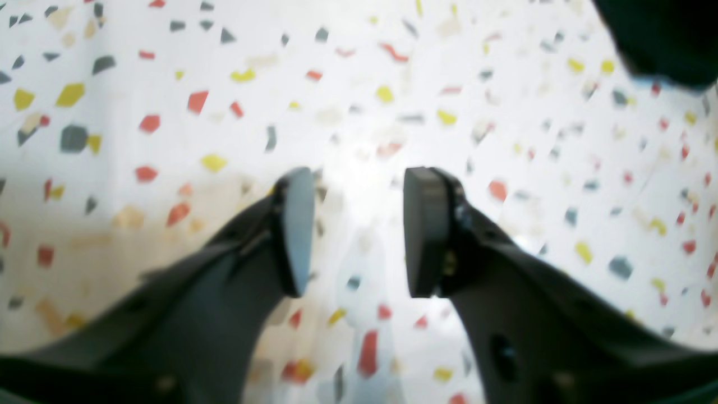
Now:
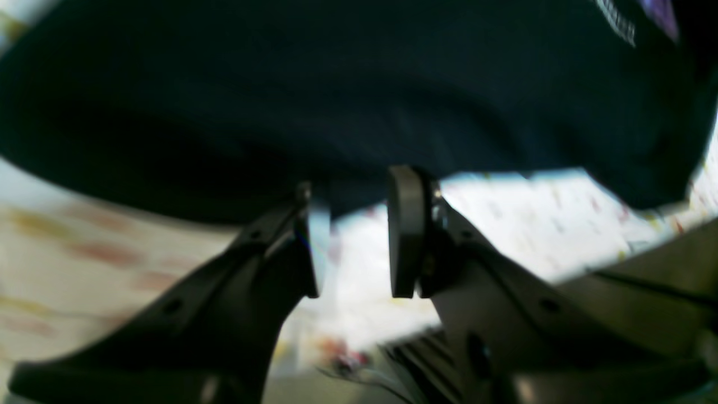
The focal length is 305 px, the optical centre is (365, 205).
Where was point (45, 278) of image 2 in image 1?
hidden
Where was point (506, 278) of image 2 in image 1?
on the gripper
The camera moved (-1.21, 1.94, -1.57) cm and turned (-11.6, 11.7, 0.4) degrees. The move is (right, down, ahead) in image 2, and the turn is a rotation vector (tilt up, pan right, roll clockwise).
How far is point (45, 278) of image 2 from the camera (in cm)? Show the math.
Match in image 1: hidden, so can't triangulate
Depth by eye ≈ 12.5 cm
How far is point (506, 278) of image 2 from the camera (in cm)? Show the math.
Match in image 1: it moves with the camera, so can't triangulate
Depth by eye ≈ 6.5 cm
